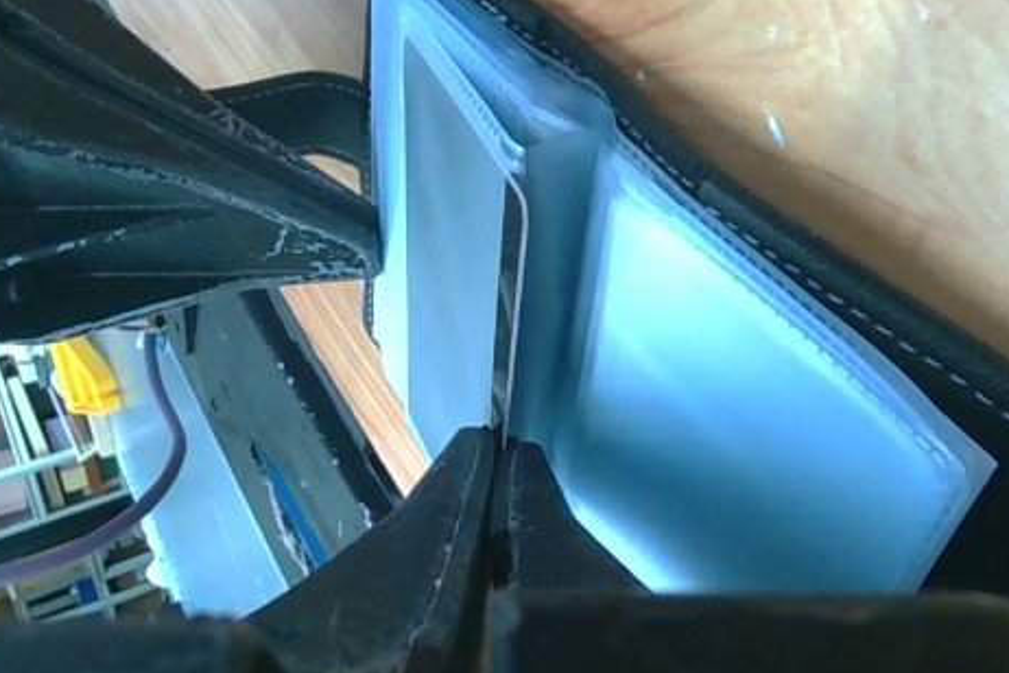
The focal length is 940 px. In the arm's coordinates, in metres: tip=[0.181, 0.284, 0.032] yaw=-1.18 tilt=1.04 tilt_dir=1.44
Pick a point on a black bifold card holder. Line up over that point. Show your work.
Black bifold card holder: pixel (800, 444)
Where the gripper would land: (601, 416)
Gap right in the picture: about 0.052 m
Gap up in the picture: about 0.025 m (measured parallel to the ground, though from here the point appears below the landing spot)
Picture right, in the arm's axes = (cos(yaw), sin(yaw)) = (cos(-1.18), sin(-1.18)) = (0.381, -0.925)
Picture up, in the arm's axes = (-sin(yaw), cos(yaw)) = (0.925, 0.381)
Move = gap right * picture right + gap up * picture up = 0.052 * (0.381, -0.925) + 0.025 * (0.925, 0.381) = (0.043, -0.039) m
Goal = tip + move = (0.181, 0.284) + (0.043, -0.039) = (0.224, 0.245) m
Length of the move = sqrt(0.043^2 + (-0.039)^2) = 0.058 m
Lined up before the move (within 0.02 m)? 0.058 >= 0.02, so no
